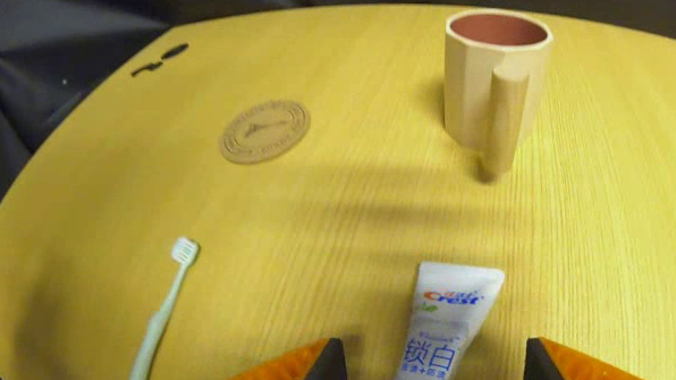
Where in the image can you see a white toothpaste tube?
(427,369)

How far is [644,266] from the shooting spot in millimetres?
172

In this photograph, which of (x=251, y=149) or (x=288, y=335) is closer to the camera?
(x=288, y=335)

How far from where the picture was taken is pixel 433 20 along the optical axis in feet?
1.48

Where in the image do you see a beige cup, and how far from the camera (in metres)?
[495, 85], 0.185 metres

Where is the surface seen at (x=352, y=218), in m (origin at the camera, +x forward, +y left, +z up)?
(0.256, -0.010, -0.022)

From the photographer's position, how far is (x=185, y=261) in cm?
25.2

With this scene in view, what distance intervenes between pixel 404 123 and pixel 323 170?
0.09 meters

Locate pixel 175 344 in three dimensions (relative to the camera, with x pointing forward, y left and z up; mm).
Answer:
(218, 122, -118)

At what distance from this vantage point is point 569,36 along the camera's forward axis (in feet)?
1.23

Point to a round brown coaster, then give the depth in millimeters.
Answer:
(262, 129), 348 millimeters

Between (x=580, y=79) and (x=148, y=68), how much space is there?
2.164 feet

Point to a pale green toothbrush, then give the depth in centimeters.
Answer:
(160,321), 22.6 centimeters

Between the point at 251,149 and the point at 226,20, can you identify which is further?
the point at 226,20

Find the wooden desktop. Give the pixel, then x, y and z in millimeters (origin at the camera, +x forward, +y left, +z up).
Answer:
[669, 253], at (170, -222, -53)

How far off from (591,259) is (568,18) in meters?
0.45

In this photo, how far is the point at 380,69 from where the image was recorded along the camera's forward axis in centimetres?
38.1

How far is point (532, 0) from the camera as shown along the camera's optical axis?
0.41 metres

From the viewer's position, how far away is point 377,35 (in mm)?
443

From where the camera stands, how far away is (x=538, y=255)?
0.20 meters

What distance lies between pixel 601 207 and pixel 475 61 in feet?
0.49

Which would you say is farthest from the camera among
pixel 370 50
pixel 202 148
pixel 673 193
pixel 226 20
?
pixel 226 20
